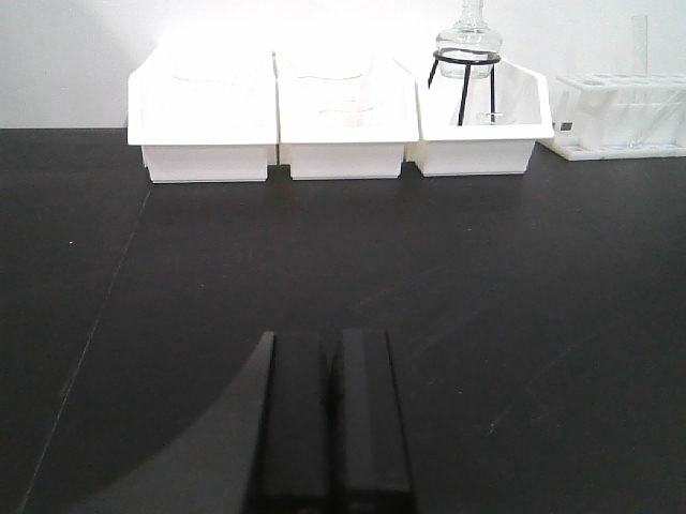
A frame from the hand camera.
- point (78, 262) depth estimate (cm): 45
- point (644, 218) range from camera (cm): 55
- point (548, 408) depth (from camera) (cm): 32
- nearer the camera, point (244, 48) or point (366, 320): point (366, 320)
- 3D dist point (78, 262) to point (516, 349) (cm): 35
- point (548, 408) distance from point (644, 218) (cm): 33
